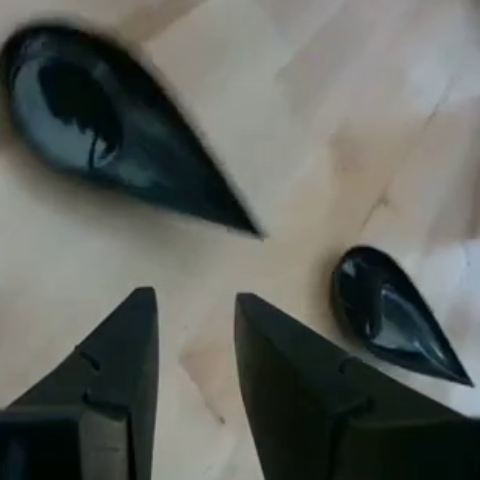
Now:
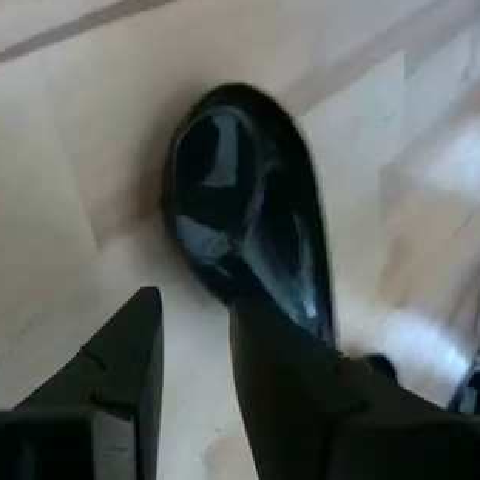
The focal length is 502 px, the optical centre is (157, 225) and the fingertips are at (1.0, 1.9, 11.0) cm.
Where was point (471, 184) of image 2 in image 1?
[419, 81]
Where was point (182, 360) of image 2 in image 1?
[104, 260]
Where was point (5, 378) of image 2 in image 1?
out of view
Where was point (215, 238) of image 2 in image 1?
[89, 152]
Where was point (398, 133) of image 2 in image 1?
[281, 40]
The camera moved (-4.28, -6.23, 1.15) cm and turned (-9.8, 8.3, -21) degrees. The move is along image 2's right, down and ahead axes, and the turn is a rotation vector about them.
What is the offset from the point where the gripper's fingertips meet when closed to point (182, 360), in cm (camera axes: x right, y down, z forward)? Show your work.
Same point in image 1: (104, 260)
Lens distortion: small
Corrected for the turn = (104, 260) rotated by (9.8, -8.3, 21) degrees = (36, 140)
Shift in y = 140 - 360 = -220 px
Pixels from centre = 140 - 225 = -85 px
Depth = (focal length · move down - pixels from centre · move ahead) / shift = (502 · (-6.23) - (-85) · 1.15) / (-220) = (-3127.46 - (-97.75)) / (-220) = -3029.71 / (-220) = 13.8 cm
Right of the camera = (x - centre x) · depth / focal length = (182 - 157) · 13.8 / 502 = 0.7 cm
Down from the camera = (y - centre y) · depth / focal length = (360 - 225) · 13.8 / 502 = 3.7 cm
Offset = (right, down, depth) - fingertips = (0.7, 3.7, 13.8) - (1.0, 1.9, 11.0) = (-0.3, 1.8, 2.8) cm
Is that point where the fingertips would close? no
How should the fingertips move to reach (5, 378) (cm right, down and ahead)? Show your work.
Same point in image 1: out of view, so can't triangulate
Estimated depth ≈ 10.0 cm
Right of the camera = (x - centre x) · depth / focal length = (5 - 157) · 10.0 / 502 = -3.0 cm
Down from the camera = (y - centre y) · depth / focal length = (378 - 225) · 10.0 / 502 = 3.0 cm
Offset = (right, down, depth) - fingertips = (-3.0, 3.0, 10.0) - (1.0, 1.9, 11.0) = (-4.0, 1.1, -1.0) cm
Is that point where the fingertips would close? maybe
